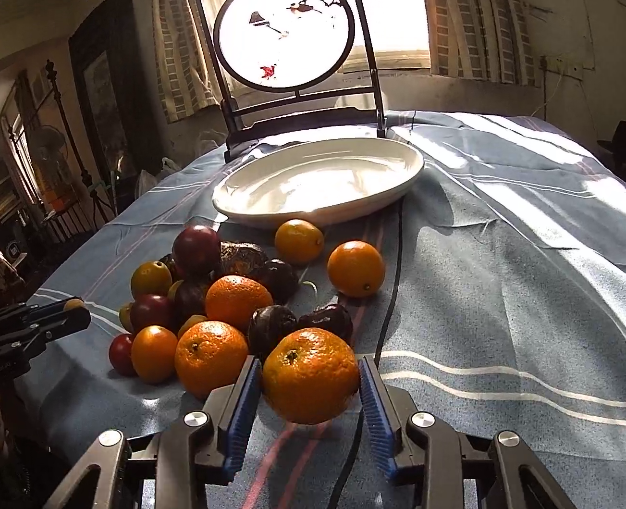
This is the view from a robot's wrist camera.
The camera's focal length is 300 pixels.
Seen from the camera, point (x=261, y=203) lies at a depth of 35.9 cm.
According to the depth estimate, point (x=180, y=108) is 117.9 cm from the camera.
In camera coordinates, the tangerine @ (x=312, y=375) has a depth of 10.0 cm.
